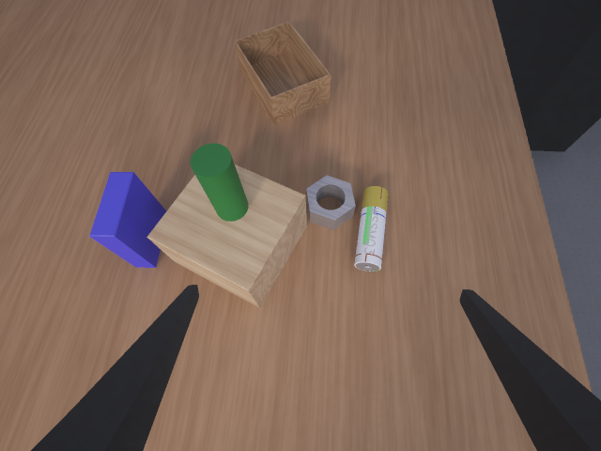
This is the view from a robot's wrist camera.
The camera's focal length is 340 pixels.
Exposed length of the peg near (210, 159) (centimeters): 6
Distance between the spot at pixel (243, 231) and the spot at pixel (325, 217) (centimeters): 7
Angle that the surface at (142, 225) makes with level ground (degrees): 90
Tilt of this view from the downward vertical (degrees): 25
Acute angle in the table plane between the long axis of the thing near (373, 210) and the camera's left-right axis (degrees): 79
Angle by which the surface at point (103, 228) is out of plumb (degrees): 90
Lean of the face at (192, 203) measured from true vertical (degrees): 90
